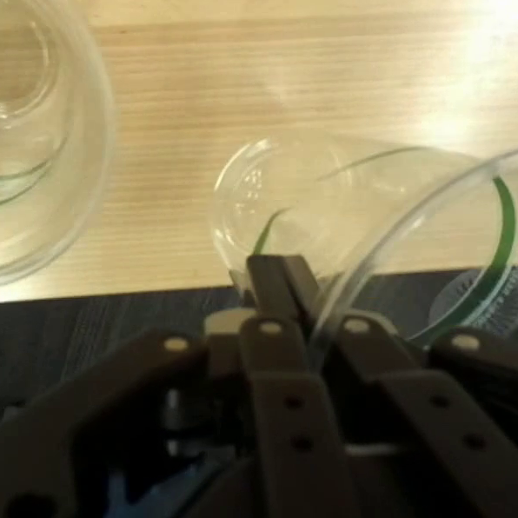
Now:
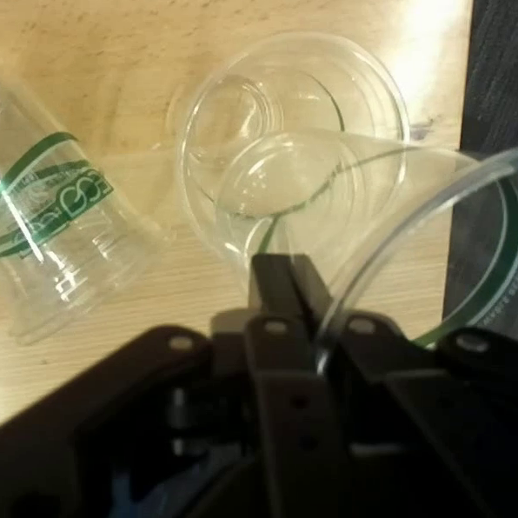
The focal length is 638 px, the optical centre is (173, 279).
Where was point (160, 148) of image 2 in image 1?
out of view
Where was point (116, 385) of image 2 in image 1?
on the gripper
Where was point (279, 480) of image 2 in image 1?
on the gripper
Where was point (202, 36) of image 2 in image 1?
out of view
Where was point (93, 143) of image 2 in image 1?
out of view
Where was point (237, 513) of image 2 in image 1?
on the gripper
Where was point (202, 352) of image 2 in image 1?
on the gripper
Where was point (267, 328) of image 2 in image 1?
on the gripper
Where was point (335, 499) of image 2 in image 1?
on the gripper
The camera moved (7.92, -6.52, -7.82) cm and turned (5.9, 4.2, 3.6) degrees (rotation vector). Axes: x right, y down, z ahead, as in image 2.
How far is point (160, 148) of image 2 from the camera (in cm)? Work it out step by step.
Same point in image 1: out of view, so can't triangulate
Depth by eye: about 35.6 cm
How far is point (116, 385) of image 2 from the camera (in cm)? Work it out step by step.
Same point in image 1: it moves with the camera, so can't triangulate
Depth by eye: about 10.8 cm
